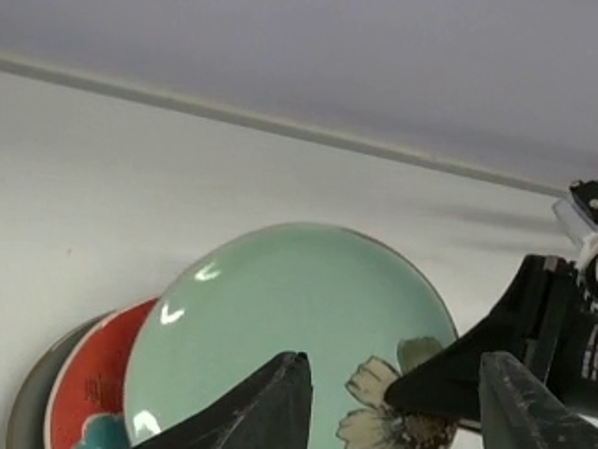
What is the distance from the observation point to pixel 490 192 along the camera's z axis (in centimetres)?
77.7

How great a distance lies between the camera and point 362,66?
725mm

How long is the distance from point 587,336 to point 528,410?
0.853ft

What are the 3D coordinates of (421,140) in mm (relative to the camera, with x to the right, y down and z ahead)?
(134, -90, 789)

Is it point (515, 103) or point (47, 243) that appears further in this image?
point (515, 103)

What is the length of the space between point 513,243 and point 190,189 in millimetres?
323

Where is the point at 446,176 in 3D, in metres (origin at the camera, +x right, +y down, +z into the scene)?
(0.157, -0.051, 0.769)

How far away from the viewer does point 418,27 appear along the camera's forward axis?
699 millimetres

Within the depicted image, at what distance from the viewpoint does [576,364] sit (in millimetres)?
332

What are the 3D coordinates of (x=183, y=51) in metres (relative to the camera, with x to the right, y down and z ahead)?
(-0.102, -0.157, 0.707)

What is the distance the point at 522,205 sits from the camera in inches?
30.65

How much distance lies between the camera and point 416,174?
0.753 meters

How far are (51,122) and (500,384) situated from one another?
58.3 cm

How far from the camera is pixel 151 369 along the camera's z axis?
44.2cm

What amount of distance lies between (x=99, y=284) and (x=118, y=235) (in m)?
0.050

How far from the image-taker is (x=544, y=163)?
82.2 centimetres

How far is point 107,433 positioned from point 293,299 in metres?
0.133

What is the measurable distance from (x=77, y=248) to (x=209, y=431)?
473mm

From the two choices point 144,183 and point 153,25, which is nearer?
point 144,183

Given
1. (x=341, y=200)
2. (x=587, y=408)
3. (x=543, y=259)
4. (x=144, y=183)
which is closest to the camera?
(x=587, y=408)

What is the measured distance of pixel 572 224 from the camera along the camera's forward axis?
0.402m

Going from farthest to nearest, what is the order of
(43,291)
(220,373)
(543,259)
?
(43,291) > (220,373) > (543,259)

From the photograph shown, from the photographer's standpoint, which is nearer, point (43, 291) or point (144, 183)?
point (43, 291)
